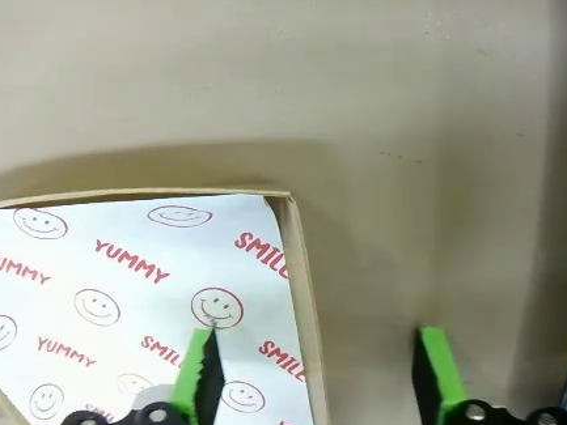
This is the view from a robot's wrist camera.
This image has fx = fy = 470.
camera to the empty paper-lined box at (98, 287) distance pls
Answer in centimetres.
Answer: 15 cm
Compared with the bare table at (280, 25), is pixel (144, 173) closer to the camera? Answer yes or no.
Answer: No
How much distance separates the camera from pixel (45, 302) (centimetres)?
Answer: 15 cm
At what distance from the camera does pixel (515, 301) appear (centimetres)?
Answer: 14 cm
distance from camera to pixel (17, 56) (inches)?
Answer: 5 in
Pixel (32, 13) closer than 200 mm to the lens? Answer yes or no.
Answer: Yes
